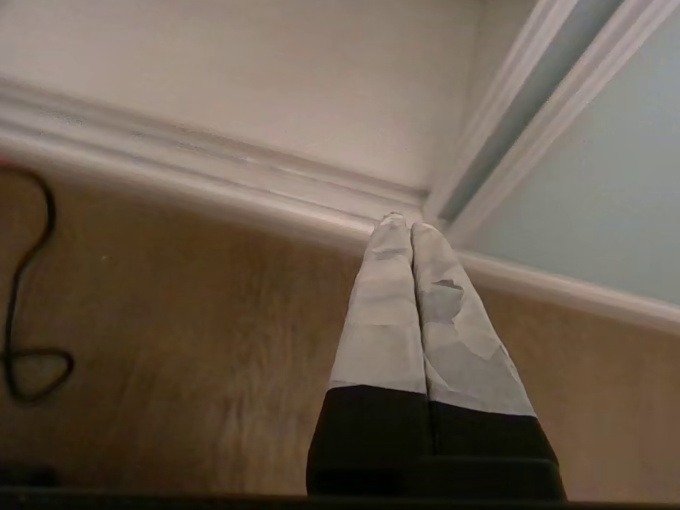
the spot at pixel x=606, y=300 distance from lens: 727 mm.
the door at x=665, y=155 distance from viewpoint: 404 mm.
camera-to-spot at pixel x=96, y=277 distance: 727 mm.
